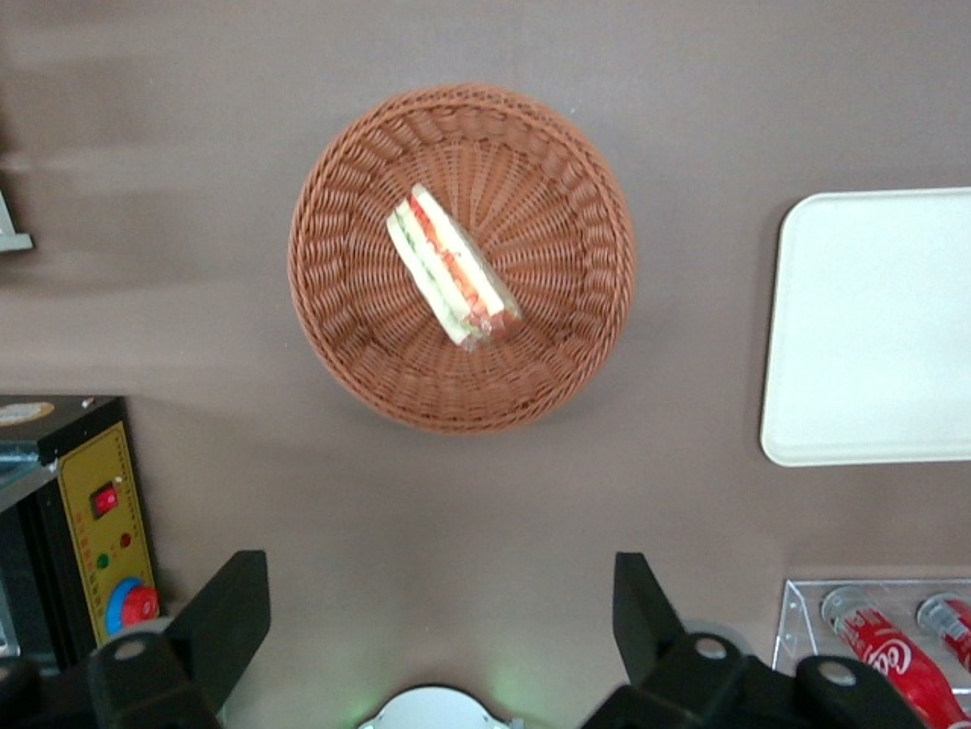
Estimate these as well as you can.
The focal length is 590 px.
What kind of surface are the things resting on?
A plain greyish-brown surface

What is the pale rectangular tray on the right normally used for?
It is normally used for holding, carrying or serving items such as food.

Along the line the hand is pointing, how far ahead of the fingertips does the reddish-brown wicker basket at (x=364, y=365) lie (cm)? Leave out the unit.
38.6

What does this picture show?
Seen from above between two black gripper fingers, a wrapped sandwich sits in a round woven basket, with a white tray, red bottles in a clear container and a black and yellow machine around it.

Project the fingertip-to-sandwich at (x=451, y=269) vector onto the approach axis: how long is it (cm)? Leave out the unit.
30.8

